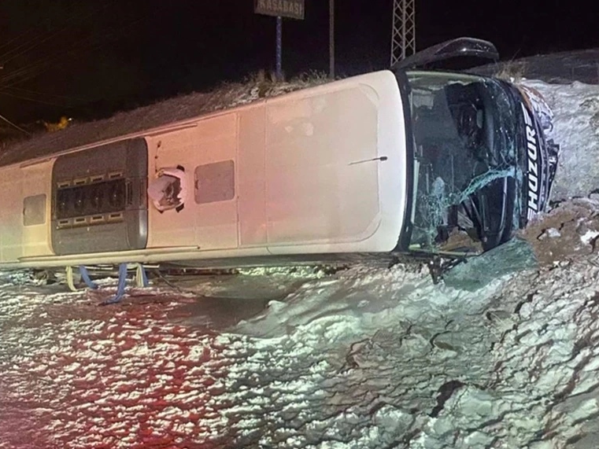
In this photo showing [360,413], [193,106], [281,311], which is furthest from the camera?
[193,106]

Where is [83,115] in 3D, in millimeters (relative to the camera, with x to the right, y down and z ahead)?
(-10542, -5295, 33260)

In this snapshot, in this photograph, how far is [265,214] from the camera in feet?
22.0

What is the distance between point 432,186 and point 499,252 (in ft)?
4.26

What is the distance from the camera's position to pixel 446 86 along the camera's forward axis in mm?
6664

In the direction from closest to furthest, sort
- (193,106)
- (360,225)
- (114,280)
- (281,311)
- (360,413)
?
(360,413) → (360,225) → (281,311) → (114,280) → (193,106)

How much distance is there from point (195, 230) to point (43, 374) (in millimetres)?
2093

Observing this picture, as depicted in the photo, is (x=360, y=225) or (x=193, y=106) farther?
(x=193, y=106)

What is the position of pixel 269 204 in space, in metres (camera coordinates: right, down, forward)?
(-0.29, -0.20, 6.68)

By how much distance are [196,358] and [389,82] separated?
3172 mm

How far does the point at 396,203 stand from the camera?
577 centimetres

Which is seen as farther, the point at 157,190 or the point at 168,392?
the point at 157,190

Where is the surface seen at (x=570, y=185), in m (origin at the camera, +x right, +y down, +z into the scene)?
(3.28, -0.47, 8.19)

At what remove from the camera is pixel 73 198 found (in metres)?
8.95

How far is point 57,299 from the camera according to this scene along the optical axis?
31.1 ft

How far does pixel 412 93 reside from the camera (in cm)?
640

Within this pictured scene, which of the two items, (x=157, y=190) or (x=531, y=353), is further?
(x=157, y=190)

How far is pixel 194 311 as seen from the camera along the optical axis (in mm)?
8223

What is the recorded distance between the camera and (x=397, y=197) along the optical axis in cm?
577

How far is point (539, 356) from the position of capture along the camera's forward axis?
518 cm

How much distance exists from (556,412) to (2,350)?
231 inches

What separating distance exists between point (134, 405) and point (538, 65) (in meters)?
11.0

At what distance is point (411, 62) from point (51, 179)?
542 centimetres
